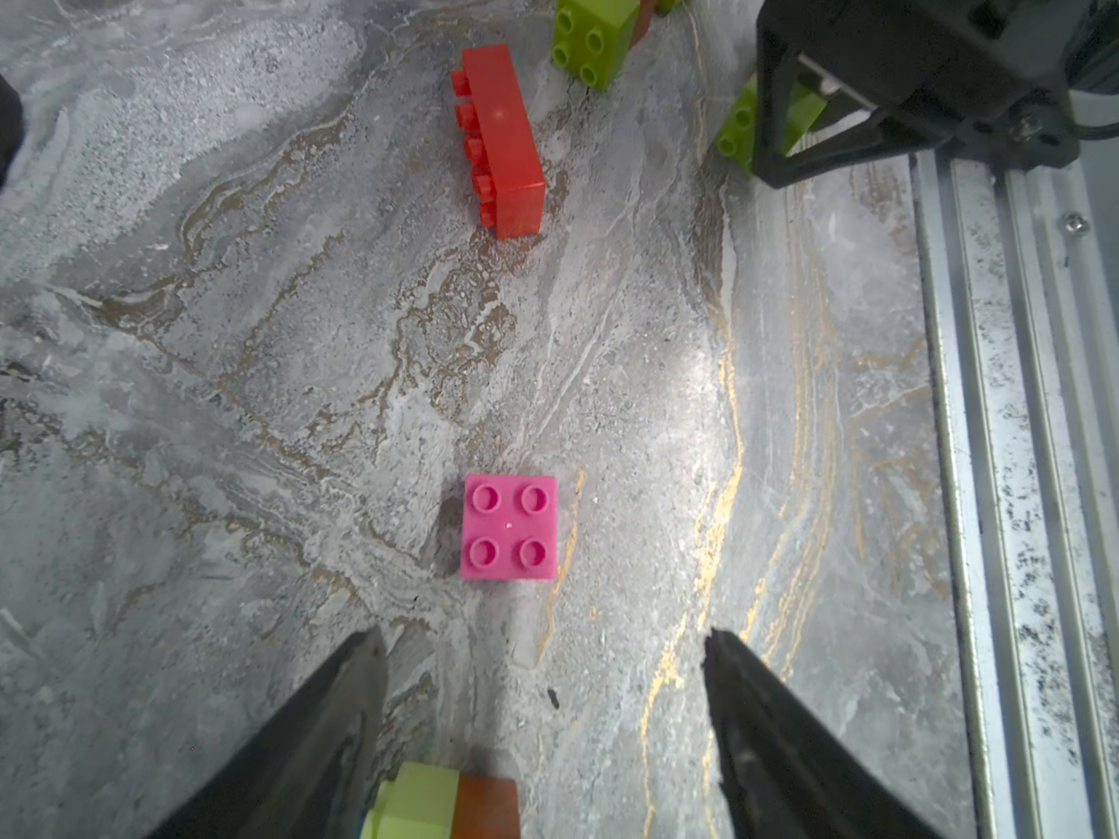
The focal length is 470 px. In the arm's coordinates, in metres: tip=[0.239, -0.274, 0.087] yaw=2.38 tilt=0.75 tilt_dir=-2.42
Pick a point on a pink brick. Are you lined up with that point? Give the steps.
Pink brick: at (511, 529)
Spot straight below the gripper: (528, 608)
Gap right in the picture: about -0.007 m
Gap up in the picture: about 0.025 m
Picture right, in the arm's axes = (cos(yaw), sin(yaw)) = (cos(2.38), sin(2.38)) = (-0.724, 0.690)
Picture up, in the arm's axes = (-sin(yaw), cos(yaw)) = (-0.690, -0.724)
Move = gap right * picture right + gap up * picture up = -0.007 * (-0.724, 0.690) + 0.025 * (-0.690, -0.724) = (-0.012, -0.023) m
Target = tip + move = (0.239, -0.274) + (-0.012, -0.023) = (0.227, -0.297) m
Distance to move = sqrt((-0.012)^2 + (-0.023)^2) = 0.026 m
Lined up (within 0.02 m)? 0.026 >= 0.02, so no
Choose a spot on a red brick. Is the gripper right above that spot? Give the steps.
Red brick: at (504, 132)
Spot straight below the gripper: (528, 608)
Gap right in the picture: about -0.012 m
Gap up in the picture: about 0.157 m
Picture right, in the arm's axes = (cos(yaw), sin(yaw)) = (cos(2.38), sin(2.38)) = (-0.724, 0.690)
Picture up, in the arm's axes = (-sin(yaw), cos(yaw)) = (-0.690, -0.724)
Move = gap right * picture right + gap up * picture up = -0.012 * (-0.724, 0.690) + 0.157 * (-0.690, -0.724) = (-0.100, -0.122) m
Target = tip + move = (0.239, -0.274) + (-0.100, -0.122) = (0.139, -0.396) m
Distance to move = sqrt((-0.100)^2 + (-0.122)^2) = 0.158 m
Lined up (within 0.02 m)? 0.158 >= 0.02, so no
